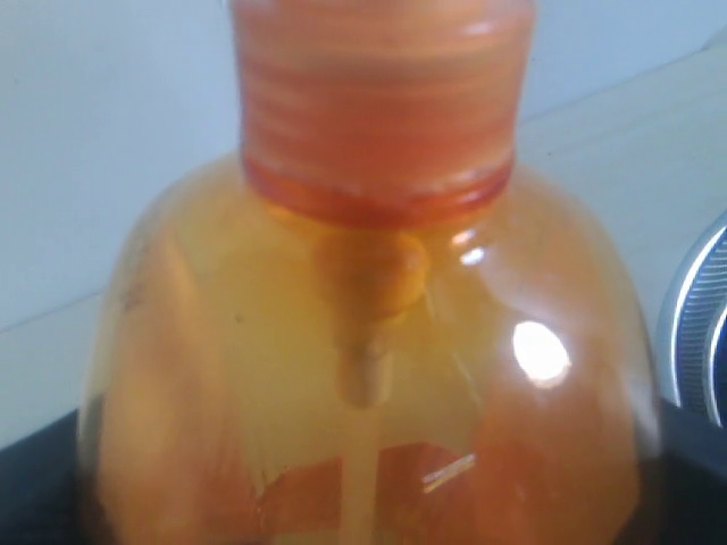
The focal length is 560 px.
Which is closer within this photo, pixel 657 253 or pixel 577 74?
pixel 657 253

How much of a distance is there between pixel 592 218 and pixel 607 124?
0.315 feet

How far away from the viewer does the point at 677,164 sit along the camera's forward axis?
338mm

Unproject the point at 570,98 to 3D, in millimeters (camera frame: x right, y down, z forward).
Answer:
(156, -111, 418)

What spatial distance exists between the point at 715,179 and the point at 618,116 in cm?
9.3

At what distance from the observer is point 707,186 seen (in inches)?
12.45

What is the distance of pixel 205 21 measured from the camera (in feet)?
0.850

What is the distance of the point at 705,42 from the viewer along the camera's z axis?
1.293 feet

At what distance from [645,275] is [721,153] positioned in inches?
4.03

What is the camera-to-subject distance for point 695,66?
0.398m

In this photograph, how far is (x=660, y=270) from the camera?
28.9 centimetres

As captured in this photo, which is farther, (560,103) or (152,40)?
(560,103)

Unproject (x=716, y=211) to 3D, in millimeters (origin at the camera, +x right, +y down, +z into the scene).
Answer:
(189, -19, 301)

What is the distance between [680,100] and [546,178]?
0.105 m

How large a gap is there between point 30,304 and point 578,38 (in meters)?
0.413

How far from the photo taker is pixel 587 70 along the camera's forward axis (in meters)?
0.404

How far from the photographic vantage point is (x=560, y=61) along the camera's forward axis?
0.398m

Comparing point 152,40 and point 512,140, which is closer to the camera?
point 152,40

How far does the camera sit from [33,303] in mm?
376

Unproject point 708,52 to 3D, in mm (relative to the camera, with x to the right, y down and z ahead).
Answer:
(245, -138, 399)

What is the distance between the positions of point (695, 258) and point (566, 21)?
238mm
